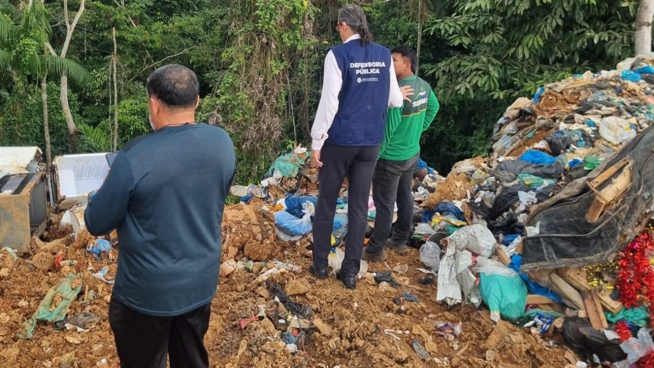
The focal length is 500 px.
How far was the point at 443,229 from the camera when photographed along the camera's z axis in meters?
4.93

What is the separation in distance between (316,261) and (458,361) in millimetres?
1239

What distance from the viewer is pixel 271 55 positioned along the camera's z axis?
8828 mm

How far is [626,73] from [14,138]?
13.2 meters

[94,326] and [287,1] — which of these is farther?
[287,1]

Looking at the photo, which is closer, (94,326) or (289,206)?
(94,326)

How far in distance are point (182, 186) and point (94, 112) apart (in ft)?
44.1

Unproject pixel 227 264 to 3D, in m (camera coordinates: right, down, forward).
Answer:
(-0.81, 0.65, 4.07)

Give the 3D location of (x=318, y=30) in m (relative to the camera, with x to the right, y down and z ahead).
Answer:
(-0.19, -3.19, 10.48)

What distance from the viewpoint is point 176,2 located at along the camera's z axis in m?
14.3

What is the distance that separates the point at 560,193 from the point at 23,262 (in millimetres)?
4332

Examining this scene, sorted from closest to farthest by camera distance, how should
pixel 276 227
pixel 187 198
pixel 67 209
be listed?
pixel 187 198, pixel 276 227, pixel 67 209

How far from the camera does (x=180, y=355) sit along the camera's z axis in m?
2.10

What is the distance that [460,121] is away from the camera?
12148mm

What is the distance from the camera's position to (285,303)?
3.50m

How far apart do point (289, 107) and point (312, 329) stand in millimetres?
7522

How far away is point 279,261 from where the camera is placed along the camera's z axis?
13.9 ft

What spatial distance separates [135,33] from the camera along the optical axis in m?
13.0

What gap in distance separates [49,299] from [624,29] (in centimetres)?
877

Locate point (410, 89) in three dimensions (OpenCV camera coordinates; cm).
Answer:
(65, -73, 390)

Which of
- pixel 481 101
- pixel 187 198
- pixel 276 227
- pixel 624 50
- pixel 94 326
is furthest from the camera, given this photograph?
pixel 481 101

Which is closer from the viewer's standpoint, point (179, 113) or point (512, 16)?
point (179, 113)

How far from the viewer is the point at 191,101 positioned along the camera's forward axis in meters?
1.85
